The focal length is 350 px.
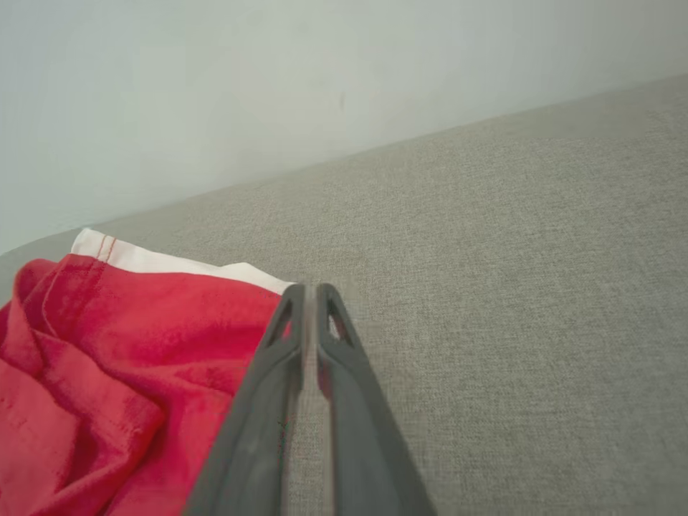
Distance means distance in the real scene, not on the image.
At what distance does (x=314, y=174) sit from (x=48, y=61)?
1.332 ft

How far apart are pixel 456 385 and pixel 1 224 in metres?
0.88

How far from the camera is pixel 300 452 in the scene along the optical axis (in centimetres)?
14.3

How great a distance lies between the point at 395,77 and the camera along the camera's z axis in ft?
1.32

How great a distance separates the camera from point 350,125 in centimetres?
44.7

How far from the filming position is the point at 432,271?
0.611ft

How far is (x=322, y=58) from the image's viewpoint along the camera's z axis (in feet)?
1.29

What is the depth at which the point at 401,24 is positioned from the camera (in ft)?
1.20

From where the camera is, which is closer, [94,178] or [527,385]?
[527,385]

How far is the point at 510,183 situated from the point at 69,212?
700mm

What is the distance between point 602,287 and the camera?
0.15 metres

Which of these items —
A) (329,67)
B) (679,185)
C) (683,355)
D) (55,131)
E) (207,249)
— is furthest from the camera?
(55,131)

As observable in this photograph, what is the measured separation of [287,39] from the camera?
1.248 feet

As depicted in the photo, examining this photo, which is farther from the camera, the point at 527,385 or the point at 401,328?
the point at 401,328

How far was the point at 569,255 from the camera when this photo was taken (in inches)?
6.68

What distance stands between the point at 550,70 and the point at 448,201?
0.28 m

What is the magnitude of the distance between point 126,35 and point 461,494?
1.710 feet

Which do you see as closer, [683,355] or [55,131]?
[683,355]

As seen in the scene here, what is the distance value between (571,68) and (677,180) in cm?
26.8

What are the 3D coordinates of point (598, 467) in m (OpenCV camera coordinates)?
(0.083, 0.068, 0.116)

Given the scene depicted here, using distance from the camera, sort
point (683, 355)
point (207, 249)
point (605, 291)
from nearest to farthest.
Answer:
1. point (683, 355)
2. point (605, 291)
3. point (207, 249)

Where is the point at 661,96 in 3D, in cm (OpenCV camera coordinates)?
(22.0, -11.2, 24.4)

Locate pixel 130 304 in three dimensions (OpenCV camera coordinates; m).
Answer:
(-0.101, 0.022, 0.159)
